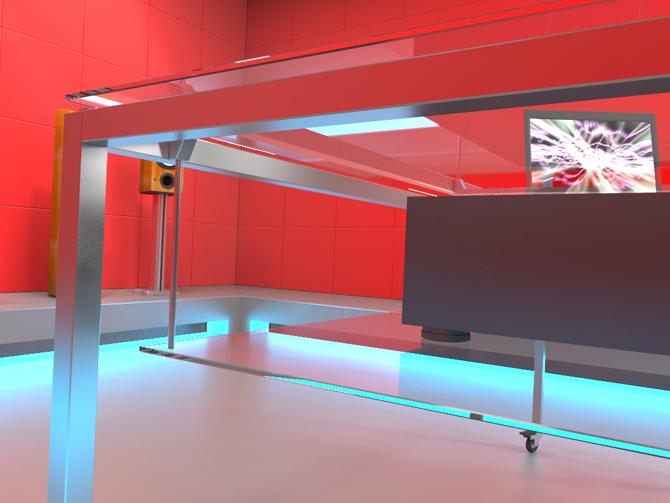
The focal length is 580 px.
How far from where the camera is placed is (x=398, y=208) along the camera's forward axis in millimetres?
4106

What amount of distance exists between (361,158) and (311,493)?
38.0 inches

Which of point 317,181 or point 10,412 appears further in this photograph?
point 10,412

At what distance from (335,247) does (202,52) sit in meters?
1.85

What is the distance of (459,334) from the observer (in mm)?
632

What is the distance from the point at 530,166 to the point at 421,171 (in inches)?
5.7

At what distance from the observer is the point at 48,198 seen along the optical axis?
353 centimetres

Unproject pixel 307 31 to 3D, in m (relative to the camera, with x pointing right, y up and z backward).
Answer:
(-0.22, 1.73, -4.58)

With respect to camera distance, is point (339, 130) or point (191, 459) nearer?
point (339, 130)

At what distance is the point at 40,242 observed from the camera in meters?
3.51

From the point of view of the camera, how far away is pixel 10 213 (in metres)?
3.35

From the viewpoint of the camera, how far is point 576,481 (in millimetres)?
1521

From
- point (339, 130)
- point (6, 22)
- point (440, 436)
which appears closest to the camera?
point (339, 130)

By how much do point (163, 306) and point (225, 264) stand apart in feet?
5.05

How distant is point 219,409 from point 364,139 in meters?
1.67

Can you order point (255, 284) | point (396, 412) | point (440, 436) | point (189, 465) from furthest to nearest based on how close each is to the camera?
point (255, 284)
point (396, 412)
point (440, 436)
point (189, 465)

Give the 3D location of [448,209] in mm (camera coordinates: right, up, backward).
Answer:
(120, 45, -615)

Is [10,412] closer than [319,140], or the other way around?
[319,140]

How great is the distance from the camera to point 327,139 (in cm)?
58

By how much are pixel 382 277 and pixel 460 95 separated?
3.90 metres

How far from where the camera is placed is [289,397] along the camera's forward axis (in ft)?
7.35

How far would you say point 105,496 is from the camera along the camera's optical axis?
1.31m

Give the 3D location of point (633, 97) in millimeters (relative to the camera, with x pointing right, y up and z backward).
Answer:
(200, 103, -389)
